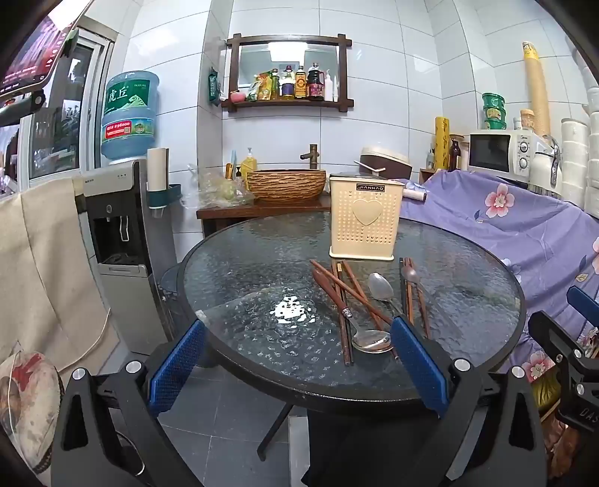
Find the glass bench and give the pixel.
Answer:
[233,269]

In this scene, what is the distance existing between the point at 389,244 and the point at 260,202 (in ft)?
2.299

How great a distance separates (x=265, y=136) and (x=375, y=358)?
132.6 centimetres

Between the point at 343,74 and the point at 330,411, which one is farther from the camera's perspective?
the point at 343,74

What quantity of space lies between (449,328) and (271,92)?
133.9cm

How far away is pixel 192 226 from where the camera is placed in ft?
3.297

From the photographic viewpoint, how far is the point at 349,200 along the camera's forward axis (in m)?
0.411

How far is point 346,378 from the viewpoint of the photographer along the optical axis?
0.192 m

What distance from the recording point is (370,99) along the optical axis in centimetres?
116.1

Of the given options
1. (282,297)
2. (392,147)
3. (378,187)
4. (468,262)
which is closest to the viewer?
(282,297)

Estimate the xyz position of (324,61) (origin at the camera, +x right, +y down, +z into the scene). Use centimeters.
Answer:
(15.5, -118.8, 106.3)

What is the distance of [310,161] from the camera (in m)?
1.231

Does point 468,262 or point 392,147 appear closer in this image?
point 468,262

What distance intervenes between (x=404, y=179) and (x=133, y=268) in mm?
1345

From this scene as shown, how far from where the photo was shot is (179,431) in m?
0.611

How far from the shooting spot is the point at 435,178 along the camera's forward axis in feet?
3.658

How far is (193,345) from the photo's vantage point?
0.300ft

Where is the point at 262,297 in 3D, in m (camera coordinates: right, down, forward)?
(-0.054, 0.067, 0.329)
